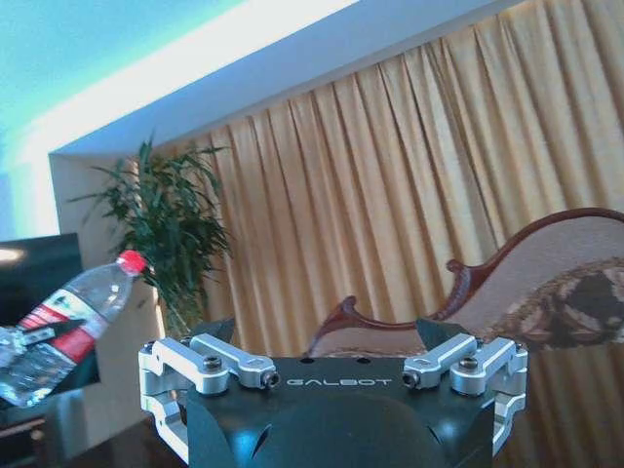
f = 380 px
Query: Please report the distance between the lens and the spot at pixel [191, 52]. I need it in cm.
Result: 215.9 cm from the camera.
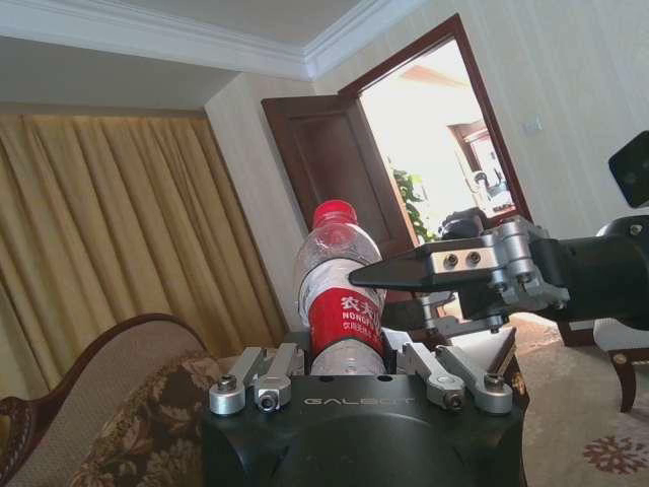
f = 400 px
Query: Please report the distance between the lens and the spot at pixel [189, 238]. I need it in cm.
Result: 280.8 cm from the camera.
